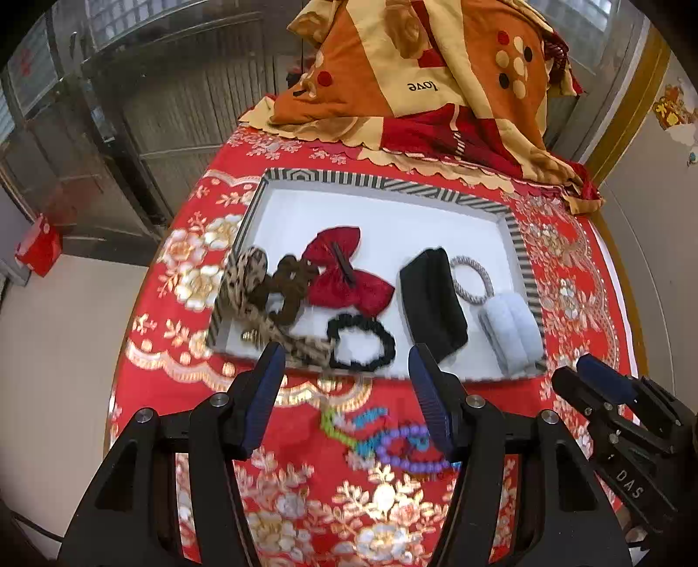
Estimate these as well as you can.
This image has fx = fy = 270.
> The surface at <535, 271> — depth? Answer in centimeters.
About 31.0 cm from the camera.
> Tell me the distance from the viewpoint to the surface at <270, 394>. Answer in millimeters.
It's roughly 99 mm from the lens.
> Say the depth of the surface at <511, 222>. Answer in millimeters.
Approximately 305 mm.
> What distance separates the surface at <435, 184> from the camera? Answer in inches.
It's roughly 14.5 in from the lens.
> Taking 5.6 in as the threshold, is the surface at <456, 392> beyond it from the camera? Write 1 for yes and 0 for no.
0
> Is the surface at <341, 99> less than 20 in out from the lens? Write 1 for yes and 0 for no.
1
